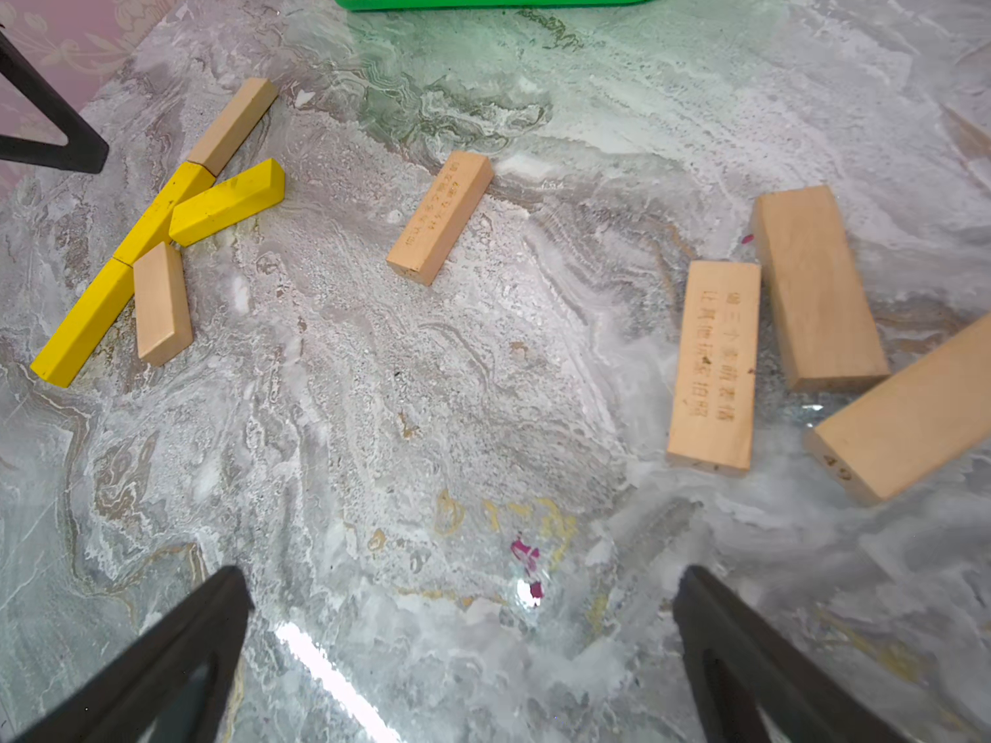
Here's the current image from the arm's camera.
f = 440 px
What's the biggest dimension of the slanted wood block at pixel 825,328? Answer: 7.6 centimeters
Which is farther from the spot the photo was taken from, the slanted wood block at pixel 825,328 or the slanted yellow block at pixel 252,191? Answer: The slanted yellow block
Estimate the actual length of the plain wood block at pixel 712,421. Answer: 7.7 centimeters
